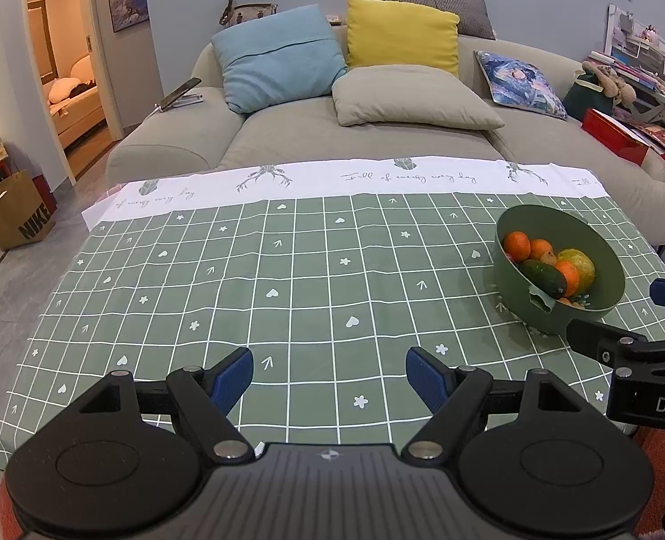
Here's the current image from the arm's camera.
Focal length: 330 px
Report the depth value at point [88, 331].
36.2 cm
Find how much deeper point [254, 91] is than point [552, 269] in this image.
64.1 cm
Is point [280, 333] less than 20 cm out from the lens?
no
How far from the camera would you say point [284, 100] is?
98.8 cm
What's the distance to point [321, 5] from the camera position?
107.8 cm
What distance separates point [219, 352] from the camera?
34.1 cm
Straight-line distance, point [321, 5] to point [88, 331]?
143.9 cm
